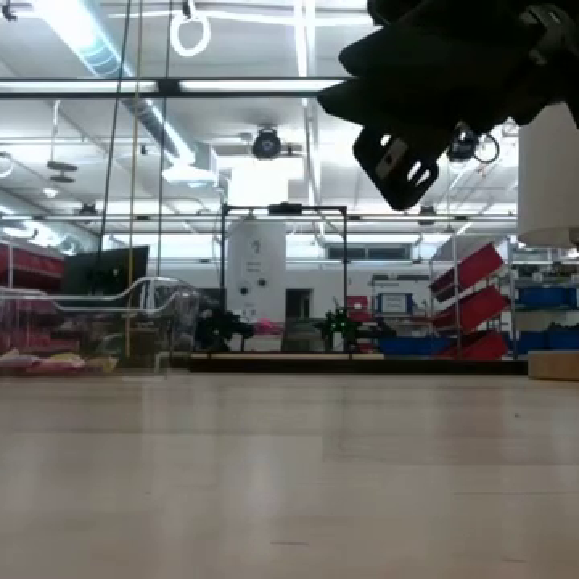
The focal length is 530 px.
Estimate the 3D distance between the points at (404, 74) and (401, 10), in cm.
10.1
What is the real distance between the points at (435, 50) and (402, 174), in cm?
11.3
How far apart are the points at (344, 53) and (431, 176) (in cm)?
11.1
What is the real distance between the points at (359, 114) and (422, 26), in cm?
4.7
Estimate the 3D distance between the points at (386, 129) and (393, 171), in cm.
8.1
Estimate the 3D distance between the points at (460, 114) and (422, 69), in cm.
6.6
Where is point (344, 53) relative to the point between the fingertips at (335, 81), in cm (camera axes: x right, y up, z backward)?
0.4, 0.8, 0.9
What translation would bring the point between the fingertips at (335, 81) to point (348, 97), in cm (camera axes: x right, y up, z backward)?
0.6, -0.3, -1.2
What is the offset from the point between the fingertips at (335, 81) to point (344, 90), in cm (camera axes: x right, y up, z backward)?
0.5, 0.1, -1.3
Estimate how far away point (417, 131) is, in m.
0.261
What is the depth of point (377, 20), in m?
0.309
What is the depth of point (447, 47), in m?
0.228
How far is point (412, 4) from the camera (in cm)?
29.5
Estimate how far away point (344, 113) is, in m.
0.240
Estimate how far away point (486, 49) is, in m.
0.230
